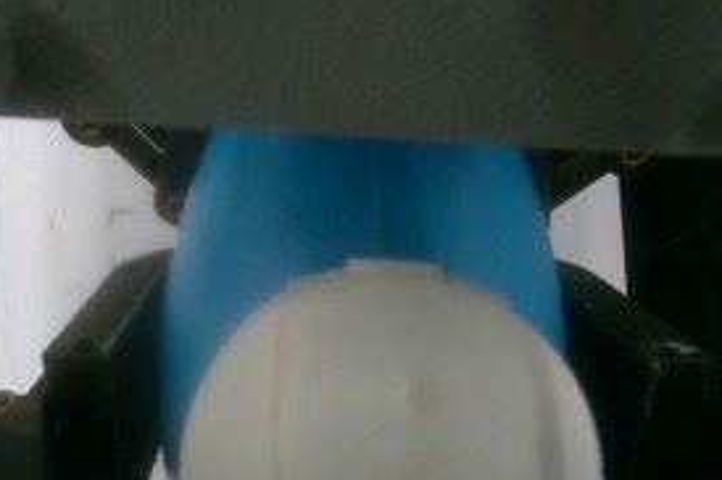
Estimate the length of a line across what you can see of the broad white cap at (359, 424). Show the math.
Physical span ≈ 4.5 cm
Edges: (188, 424), (591, 424)
Span in pixels = 591 - 188 = 403 px
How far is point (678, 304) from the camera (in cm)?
36.5
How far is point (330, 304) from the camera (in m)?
0.066
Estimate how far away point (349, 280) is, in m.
0.069
